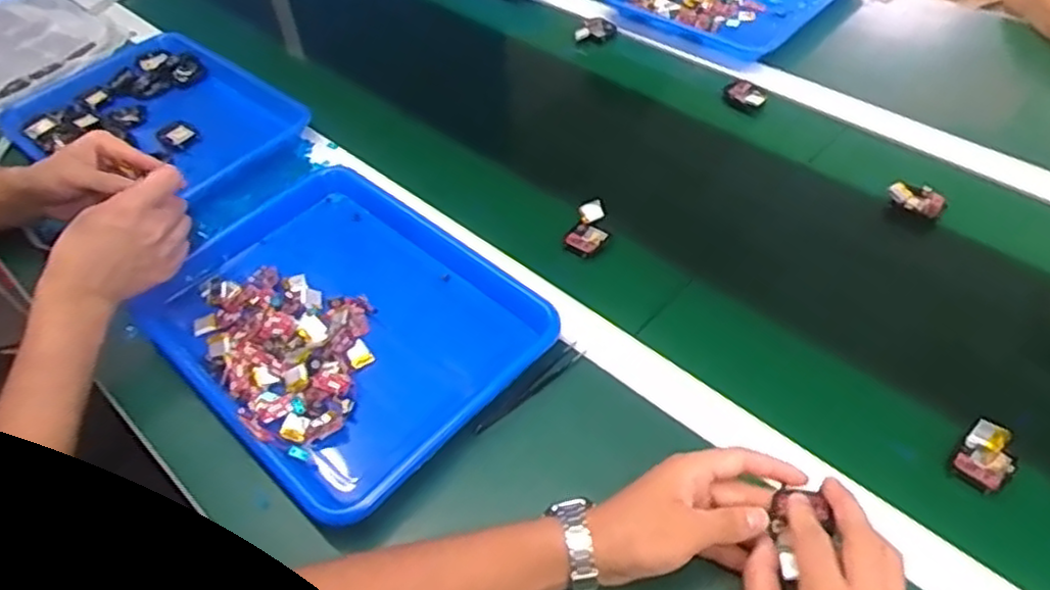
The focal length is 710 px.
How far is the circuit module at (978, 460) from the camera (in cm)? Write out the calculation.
Edges: (1007, 428), (970, 484)
True size parallel to the image plane ~ 5.0 cm
Apparent size = sqrt((1007 - 970)**2 + (484 - 428)**2) = 67 px
Depth = focal length * true size / apparent size = 710 * 5.0 / 67 = 53.0 cm
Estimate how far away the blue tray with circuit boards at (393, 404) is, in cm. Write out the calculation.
Edges: (257, 462), (480, 255)
True size parallel to the image plane ~ 27.2 cm
Apparent size = sqrt((480 - 257)**2 + (462 - 255)**2) = 304 px
Depth = focal length * true size / apparent size = 710 * 27.2 / 304 = 63.5 cm
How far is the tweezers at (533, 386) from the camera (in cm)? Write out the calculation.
Edges: (475, 433), (577, 343)
True size parallel to the image plane ~ 11.3 cm
Apparent size = sqrt((577 - 475)**2 + (433 - 343)**2) = 136 px
Depth = focal length * true size / apparent size = 710 * 11.3 / 136 = 59.0 cm
